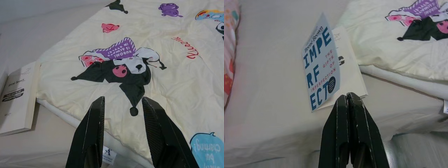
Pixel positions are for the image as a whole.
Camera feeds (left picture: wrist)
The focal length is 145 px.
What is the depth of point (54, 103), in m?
0.354
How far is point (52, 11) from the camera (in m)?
0.923
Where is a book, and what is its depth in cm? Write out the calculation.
Pixel: (19, 98)
Edges: (13, 133), (21, 67)
Size in the image = √((21 - 13)² + (133 - 67)²) = 66 px
Real size ≈ 19.5 cm
Distance = focal length · real size / size in the image = 145 · 19.5 / 66 = 42.8 cm
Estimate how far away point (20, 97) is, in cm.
39.4
